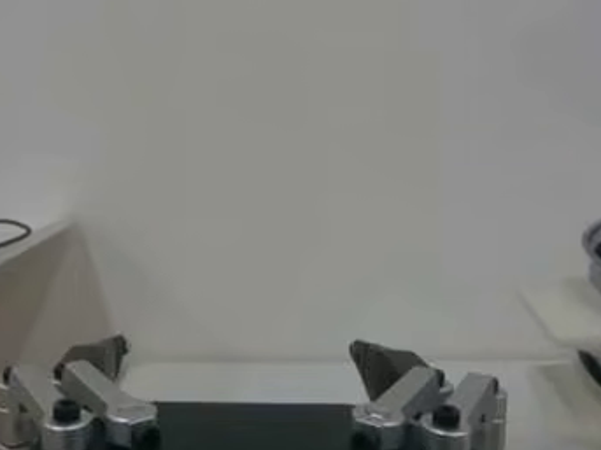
- In terms of depth, which comes first from the camera: the point at (430,16) or the point at (556,307)?
- The point at (556,307)
- In terms of depth, which comes first from the camera: the point at (258,435) or the point at (214,328)?
- The point at (258,435)
- How far from the camera would you say the point at (212,158) is? Report lengths in cm. No need to be exact. Don't use digits.
- Sixty-nine centimetres
- What is the distance between the camera and the point at (423,293)? Report lengths in cm. No need to be exact. Don't use digits.
- Seventy centimetres
- How much distance separates the camera from the point at (291,342)? Report lengths in cm. No need to be exact. Don't use digits.
- Seventy-two centimetres
